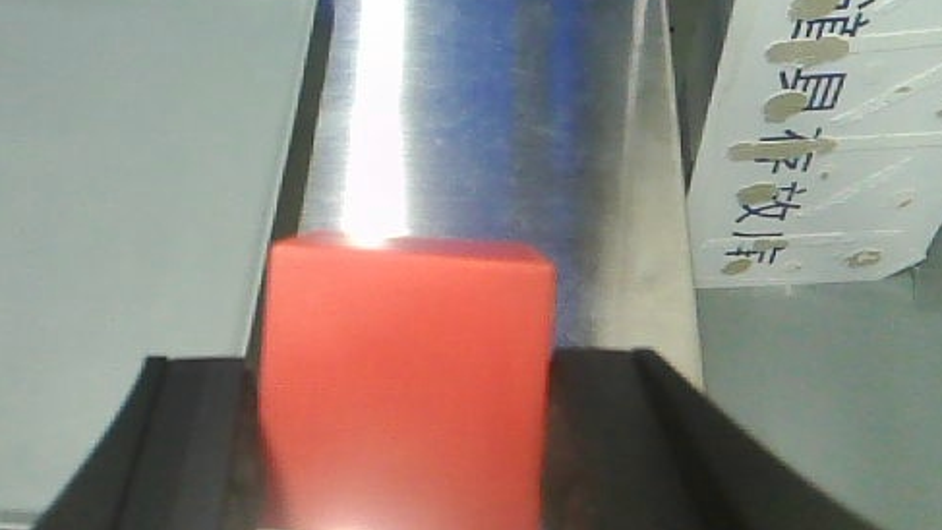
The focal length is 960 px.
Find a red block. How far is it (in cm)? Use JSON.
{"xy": [403, 395], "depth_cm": 10.4}
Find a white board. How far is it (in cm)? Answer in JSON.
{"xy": [863, 39], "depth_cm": 84.7}
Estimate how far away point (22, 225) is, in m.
0.34
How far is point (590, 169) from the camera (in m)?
0.34
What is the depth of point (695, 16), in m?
0.78
